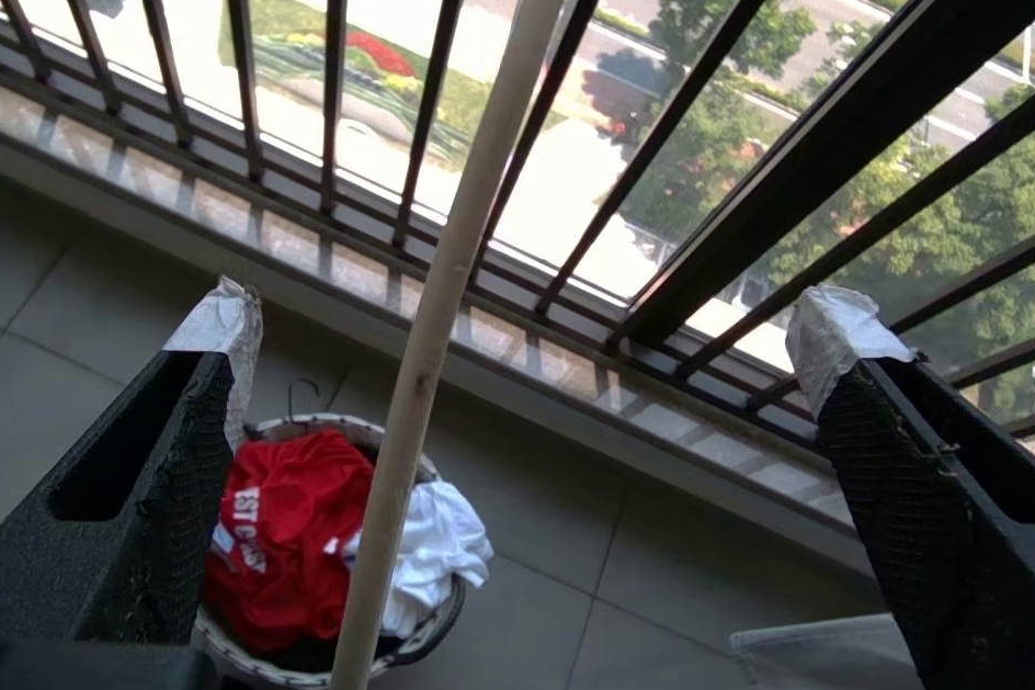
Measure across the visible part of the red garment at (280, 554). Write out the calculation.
True span ≈ 26.7 cm
Edges: (260, 651), (305, 437)
Apparent span = √((305 − 260)² + (651 − 437)²) = 219 px
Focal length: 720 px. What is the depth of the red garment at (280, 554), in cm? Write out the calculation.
Depth = focal length × true span ÷ apparent span = 720 × 26.7 ÷ 219 = 87.8 cm
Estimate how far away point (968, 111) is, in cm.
60.2
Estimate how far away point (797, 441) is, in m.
1.115
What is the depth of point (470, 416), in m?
1.348
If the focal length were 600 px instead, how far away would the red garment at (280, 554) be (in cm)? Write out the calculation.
Depth = focal length × true span ÷ apparent span = 600 × 26.7 ÷ 219 = 73.2 cm
